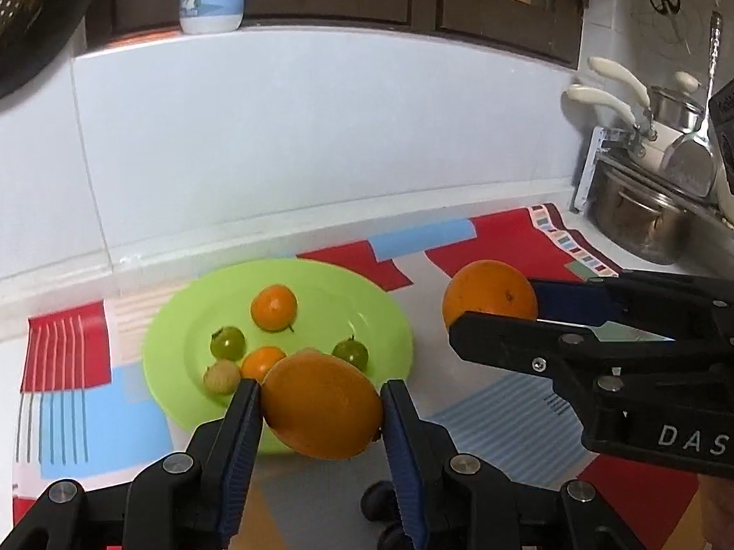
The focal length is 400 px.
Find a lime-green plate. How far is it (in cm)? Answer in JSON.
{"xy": [337, 304], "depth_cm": 36.2}
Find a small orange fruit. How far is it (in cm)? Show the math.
Location: (273, 309)
Edges: (250, 308), (296, 308)
Span in pixels = 296 - 250 = 46 px
Actual span ≈ 3.8 cm
Depth = focal length · actual span / span in pixels = 400 · 3.8 / 46 = 33.0 cm
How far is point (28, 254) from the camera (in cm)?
30.3
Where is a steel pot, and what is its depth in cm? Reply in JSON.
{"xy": [642, 220], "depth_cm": 45.5}
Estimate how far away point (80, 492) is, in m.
0.063
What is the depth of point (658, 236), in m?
0.446
